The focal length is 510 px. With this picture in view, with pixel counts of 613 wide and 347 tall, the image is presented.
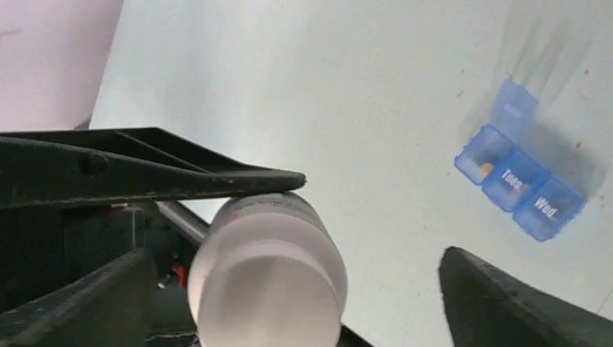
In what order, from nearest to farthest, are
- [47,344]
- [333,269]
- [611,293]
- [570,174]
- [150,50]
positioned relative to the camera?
1. [47,344]
2. [333,269]
3. [611,293]
4. [570,174]
5. [150,50]

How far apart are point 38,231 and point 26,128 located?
25.30 inches

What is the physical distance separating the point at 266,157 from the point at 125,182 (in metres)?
0.349

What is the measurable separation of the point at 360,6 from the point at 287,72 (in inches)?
3.77

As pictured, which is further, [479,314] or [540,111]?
[540,111]

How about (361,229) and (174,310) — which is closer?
(174,310)

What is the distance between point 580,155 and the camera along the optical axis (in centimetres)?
34.2

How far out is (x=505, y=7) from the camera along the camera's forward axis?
383 mm

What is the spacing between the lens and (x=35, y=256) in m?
0.176

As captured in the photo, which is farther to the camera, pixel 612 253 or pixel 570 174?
pixel 570 174

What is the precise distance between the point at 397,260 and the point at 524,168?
128 millimetres

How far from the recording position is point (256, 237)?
0.140m

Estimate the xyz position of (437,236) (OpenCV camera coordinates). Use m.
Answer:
(0.104, 0.050, 0.398)

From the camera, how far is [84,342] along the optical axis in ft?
0.325

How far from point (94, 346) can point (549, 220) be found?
30.3 cm

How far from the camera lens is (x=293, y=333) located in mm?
132

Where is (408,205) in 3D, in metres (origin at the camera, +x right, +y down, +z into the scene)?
(0.084, 0.027, 0.416)

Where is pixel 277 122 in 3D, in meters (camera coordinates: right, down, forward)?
(-0.030, -0.051, 0.515)

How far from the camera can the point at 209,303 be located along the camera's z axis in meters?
0.131

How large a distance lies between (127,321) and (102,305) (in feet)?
0.058

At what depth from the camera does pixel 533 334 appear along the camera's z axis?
0.091 metres

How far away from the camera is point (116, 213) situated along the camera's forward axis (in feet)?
0.701

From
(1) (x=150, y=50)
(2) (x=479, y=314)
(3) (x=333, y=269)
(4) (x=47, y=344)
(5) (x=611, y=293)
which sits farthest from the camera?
(1) (x=150, y=50)
